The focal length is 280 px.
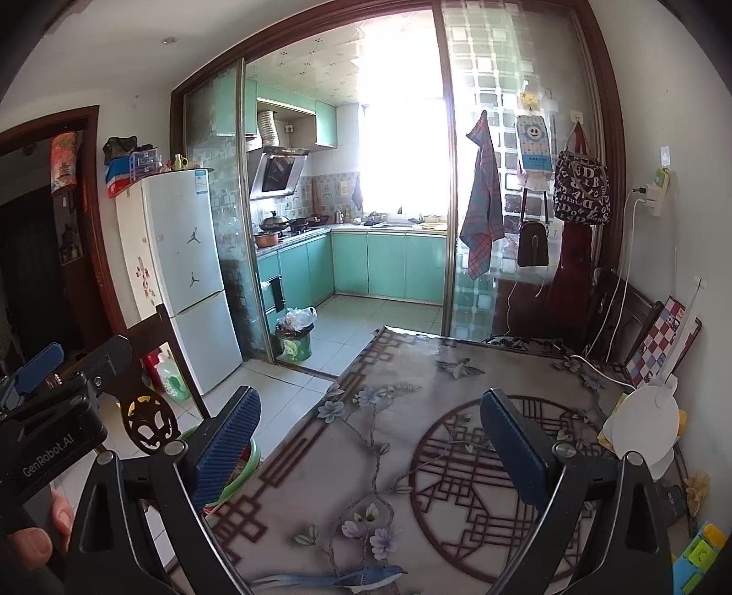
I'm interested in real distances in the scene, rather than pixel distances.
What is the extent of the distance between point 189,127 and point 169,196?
2.830 ft

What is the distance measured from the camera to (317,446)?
0.480m

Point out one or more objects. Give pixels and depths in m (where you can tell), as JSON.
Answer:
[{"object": "flowered tablecloth", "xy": [411, 434], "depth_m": 0.500}, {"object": "checkered board", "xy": [658, 339]}]

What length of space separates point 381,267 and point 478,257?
71.95 inches

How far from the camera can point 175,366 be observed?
5.120ft

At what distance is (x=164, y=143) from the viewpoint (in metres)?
1.485

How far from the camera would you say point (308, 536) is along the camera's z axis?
0.308 m

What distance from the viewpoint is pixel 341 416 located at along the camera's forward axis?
21.82 inches

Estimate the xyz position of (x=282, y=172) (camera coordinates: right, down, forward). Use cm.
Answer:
(-86.2, -140.1, 255.5)

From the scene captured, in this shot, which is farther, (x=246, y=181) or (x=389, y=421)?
(x=246, y=181)

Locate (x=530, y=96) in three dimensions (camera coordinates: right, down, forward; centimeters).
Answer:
(68.0, -88.4, 76.8)

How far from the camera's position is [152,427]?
54.9cm

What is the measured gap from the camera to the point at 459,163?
104.0cm

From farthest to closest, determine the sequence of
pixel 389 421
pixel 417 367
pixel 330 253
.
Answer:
pixel 330 253, pixel 417 367, pixel 389 421

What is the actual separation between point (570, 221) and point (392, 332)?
0.824 metres

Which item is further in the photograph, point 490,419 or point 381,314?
point 381,314

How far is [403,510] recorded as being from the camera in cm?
35.0

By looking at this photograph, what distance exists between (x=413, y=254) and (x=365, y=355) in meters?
2.136
